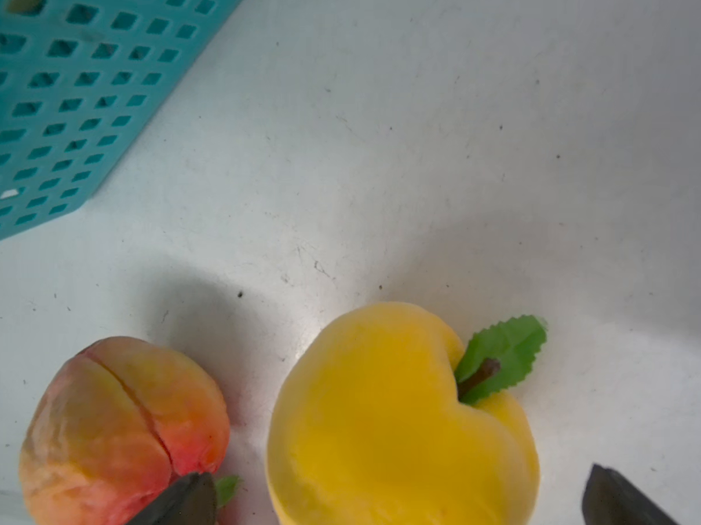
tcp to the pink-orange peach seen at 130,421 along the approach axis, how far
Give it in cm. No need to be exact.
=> 4 centimetres
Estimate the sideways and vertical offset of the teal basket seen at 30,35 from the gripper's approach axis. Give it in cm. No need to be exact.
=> 9 centimetres to the left, 9 centimetres up
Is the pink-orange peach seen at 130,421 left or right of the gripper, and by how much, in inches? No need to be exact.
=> 4 inches to the left
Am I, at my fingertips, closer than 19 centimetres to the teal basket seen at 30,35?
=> yes
